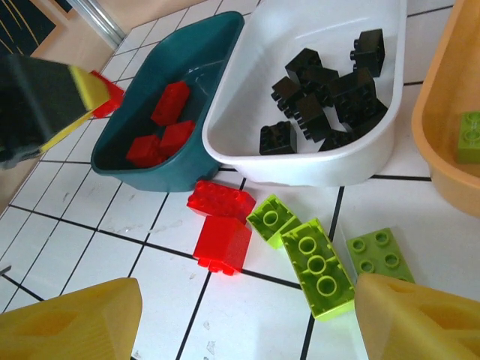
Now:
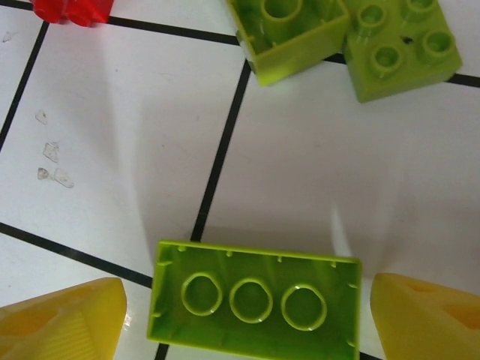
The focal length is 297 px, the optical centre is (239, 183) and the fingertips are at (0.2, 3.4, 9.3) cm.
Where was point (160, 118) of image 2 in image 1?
[269, 333]
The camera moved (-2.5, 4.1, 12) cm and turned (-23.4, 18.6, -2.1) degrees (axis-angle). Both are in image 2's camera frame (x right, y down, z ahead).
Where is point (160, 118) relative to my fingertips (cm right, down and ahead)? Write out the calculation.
Same point in image 1: (269, 333)
Lens distortion: small
With the camera's turn undone = (269, 333) rotated by (23.4, -18.6, 2.1) degrees = (169, 201)
Parallax in y = 201 - 118 = 83 px
Pixels from centre = 201 - 183 = 18 px
Depth = (focal length * move down - pixels from centre * move ahead) / parallax = (297 * 4.1 - 18 * 12) / 83 = (1217.7 - 216) / 83 = 1001.7 / 83 = 12.1 cm
Right of the camera = (x - centre x) * depth / focal length = (160 - 239) * 12.1 / 297 = -3.2 cm
Down from the camera = (y - centre y) * depth / focal length = (118 - 183) * 12.1 / 297 = -2.6 cm
Offset = (right, down, depth) - fingertips = (-3.2, -2.6, 12.1) - (0.2, 3.4, 9.3) = (-3.4, -6.0, 2.8) cm
Between the fingers? no
